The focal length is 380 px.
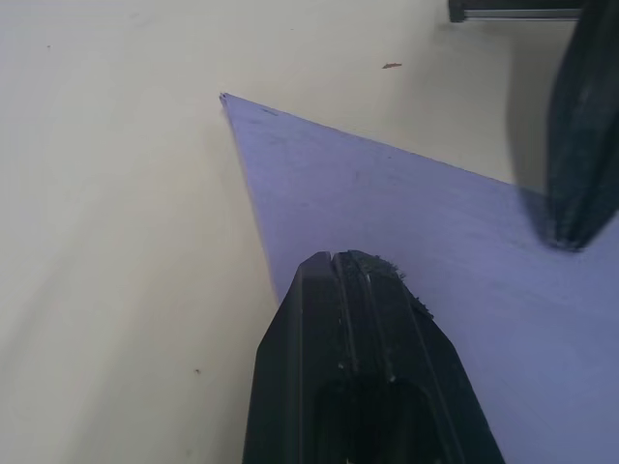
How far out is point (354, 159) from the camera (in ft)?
0.377

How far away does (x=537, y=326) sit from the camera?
3.61 inches

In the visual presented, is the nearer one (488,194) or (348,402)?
(348,402)

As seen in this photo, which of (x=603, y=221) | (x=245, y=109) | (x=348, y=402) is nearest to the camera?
(x=348, y=402)

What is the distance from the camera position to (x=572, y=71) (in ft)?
0.307

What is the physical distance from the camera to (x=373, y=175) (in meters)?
0.112

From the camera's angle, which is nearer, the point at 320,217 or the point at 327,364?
the point at 327,364

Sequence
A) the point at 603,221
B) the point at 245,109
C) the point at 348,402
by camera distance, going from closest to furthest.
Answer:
the point at 348,402
the point at 603,221
the point at 245,109

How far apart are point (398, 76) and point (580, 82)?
2.46 inches

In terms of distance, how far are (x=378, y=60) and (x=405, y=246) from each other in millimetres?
80

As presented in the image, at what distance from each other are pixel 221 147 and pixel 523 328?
10.4 cm

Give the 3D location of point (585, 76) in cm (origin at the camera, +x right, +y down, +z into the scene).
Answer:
(6.5, -3.6, 8.9)

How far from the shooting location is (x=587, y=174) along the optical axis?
8.7 centimetres

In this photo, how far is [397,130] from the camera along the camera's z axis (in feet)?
0.418

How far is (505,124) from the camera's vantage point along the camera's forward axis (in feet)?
0.402

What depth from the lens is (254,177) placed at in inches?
4.52

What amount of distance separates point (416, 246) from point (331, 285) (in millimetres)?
41

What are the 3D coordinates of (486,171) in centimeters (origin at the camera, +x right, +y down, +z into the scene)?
(5.4, -1.8, 11.5)

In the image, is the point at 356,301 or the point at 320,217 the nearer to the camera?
the point at 356,301

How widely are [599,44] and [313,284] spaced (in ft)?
0.285

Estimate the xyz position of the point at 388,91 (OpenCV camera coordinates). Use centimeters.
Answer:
(2.8, -5.0, 13.6)

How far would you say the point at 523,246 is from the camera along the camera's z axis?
0.320 feet

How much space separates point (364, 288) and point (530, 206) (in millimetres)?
61
